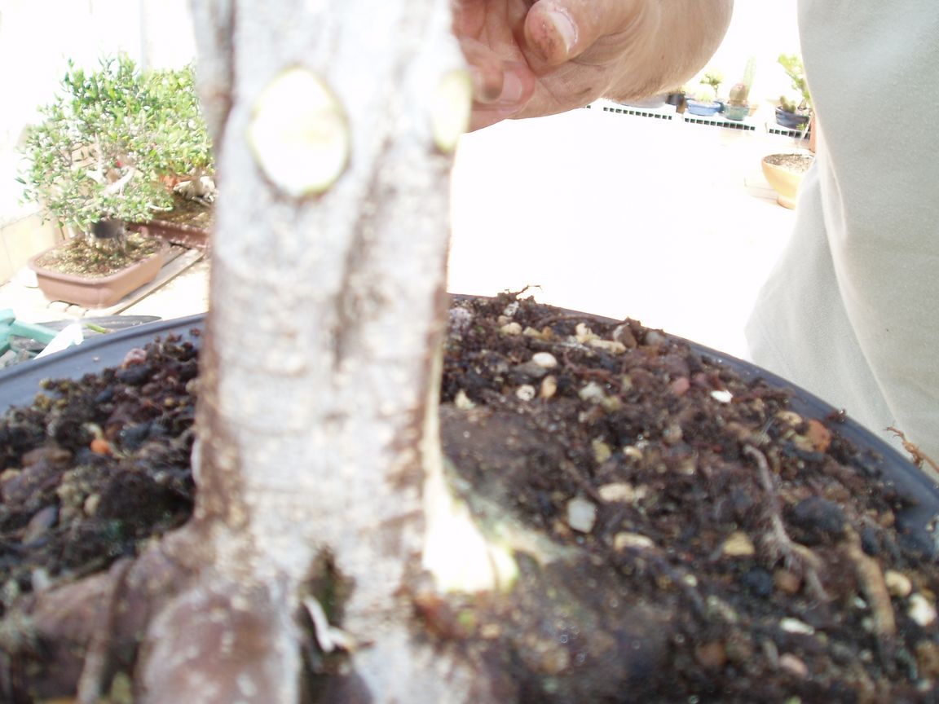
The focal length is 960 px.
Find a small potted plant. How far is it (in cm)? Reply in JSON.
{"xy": [111, 173], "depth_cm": 240.5}
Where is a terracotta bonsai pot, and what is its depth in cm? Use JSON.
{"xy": [99, 284], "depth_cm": 221.7}
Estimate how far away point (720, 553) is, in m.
0.861
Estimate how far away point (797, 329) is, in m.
1.406
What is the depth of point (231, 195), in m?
0.732
